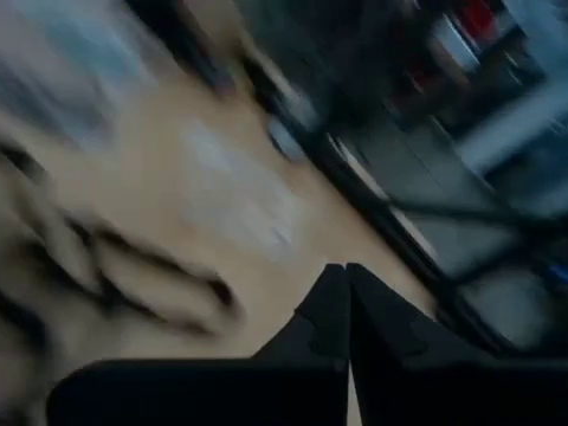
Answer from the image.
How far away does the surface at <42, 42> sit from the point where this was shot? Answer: 362 mm.
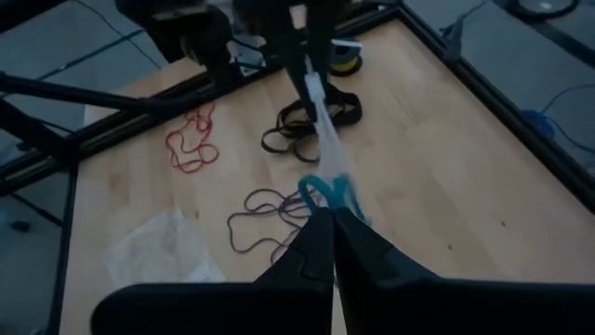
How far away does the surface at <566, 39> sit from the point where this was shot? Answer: 1338 mm.
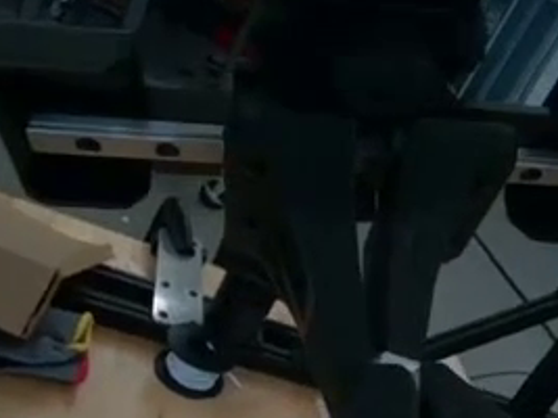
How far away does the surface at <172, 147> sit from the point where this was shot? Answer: 186 mm.
